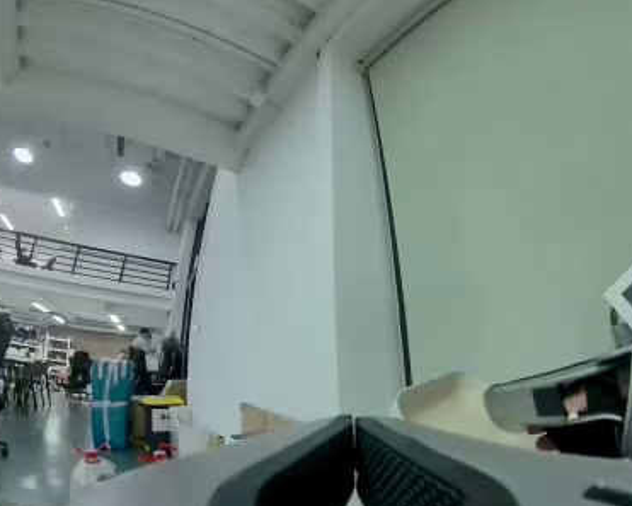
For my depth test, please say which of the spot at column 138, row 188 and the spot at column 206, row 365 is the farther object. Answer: That's the spot at column 138, row 188.
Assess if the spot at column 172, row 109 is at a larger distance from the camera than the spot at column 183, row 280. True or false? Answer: False.
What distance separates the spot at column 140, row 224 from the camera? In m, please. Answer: The depth is 6.20 metres.
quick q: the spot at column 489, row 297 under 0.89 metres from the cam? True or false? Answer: True.
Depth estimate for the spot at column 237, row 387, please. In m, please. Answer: Approximately 1.06 metres.
